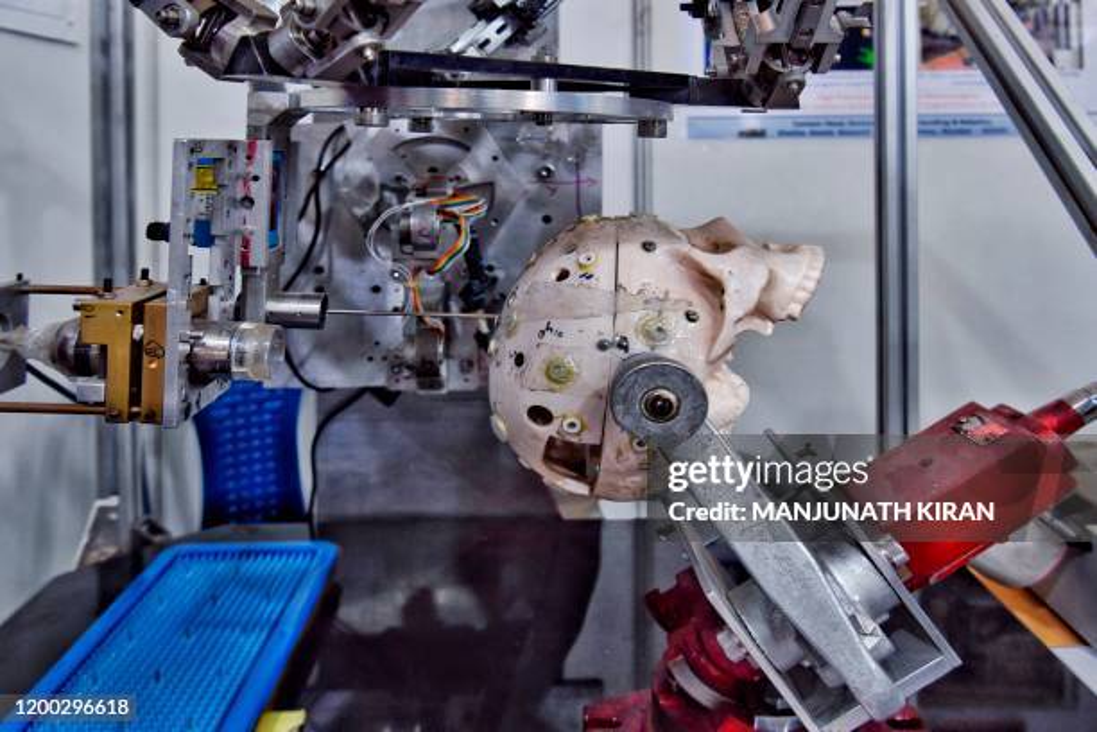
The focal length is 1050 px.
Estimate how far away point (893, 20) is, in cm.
81.4
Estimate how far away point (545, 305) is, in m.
0.56
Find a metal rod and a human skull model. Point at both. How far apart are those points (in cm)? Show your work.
Metal rod: at (413, 314), depth ≈ 72.1 cm
Human skull model: at (622, 322), depth ≈ 54.7 cm
Gap in the image plane ≈ 13.2 cm
Depth gap = 72.1 − 54.7 = 17.4 cm
Straight-line distance = √(gap in the image plane² + depth gap²) = √(13.2² + 17.4²) = 21.8 cm
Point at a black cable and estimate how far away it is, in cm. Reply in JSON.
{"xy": [316, 451], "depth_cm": 89.1}
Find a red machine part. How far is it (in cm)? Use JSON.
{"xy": [974, 478], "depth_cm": 52.2}
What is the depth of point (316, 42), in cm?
52.4
